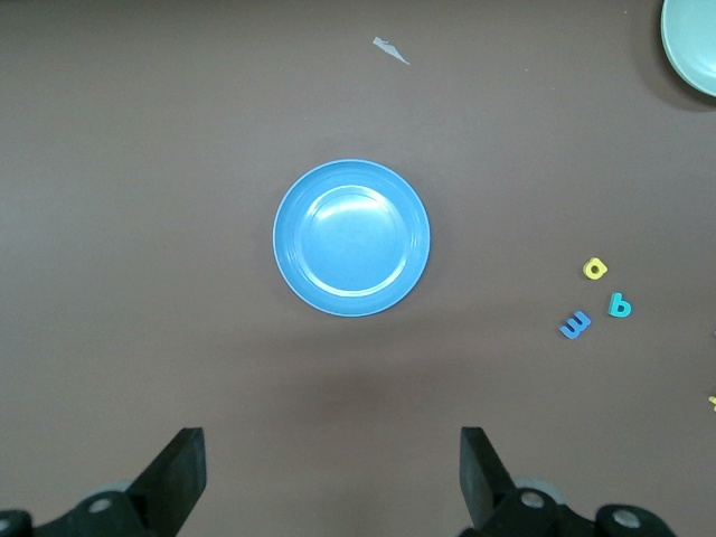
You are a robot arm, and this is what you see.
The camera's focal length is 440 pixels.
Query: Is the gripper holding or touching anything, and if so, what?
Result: The gripper isn't holding or touching anything.
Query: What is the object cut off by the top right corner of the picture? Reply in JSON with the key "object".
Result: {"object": "pale turquoise round dish"}
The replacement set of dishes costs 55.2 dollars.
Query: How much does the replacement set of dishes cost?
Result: The replacement set of dishes costs 55.2 dollars.
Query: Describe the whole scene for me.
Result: A gripper with two dark fingers is open above a plain grey-brown surface with a round blue plate on it. To the right are a few small colourful letter-shaped pieces, and part of a pale turquoise dish shows in the top corner. A small, pale, pointed scrap lies above the plate.
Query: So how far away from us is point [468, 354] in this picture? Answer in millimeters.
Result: 579
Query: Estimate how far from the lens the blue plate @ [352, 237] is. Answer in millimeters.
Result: 561
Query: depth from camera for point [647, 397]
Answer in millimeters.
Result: 581
